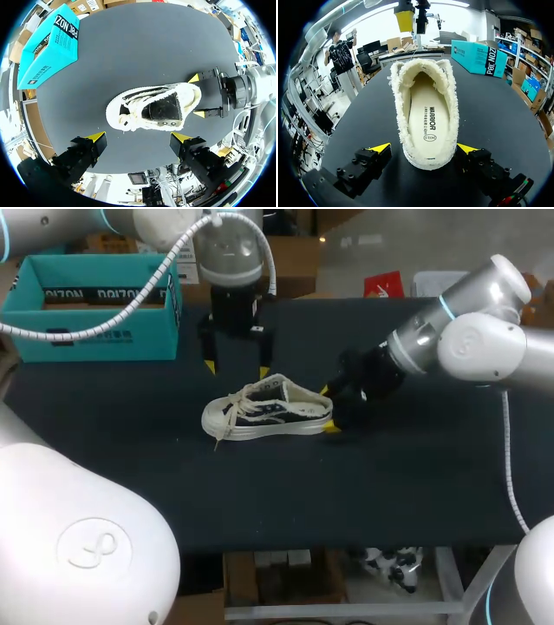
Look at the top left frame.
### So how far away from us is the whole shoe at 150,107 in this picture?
17.9 cm

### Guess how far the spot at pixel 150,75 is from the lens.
25.0 cm

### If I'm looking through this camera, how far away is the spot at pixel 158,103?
17.2 cm

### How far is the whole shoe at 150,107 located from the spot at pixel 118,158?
24.7 cm

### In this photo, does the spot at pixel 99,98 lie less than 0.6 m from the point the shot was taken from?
yes

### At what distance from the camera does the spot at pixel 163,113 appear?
17.1 cm

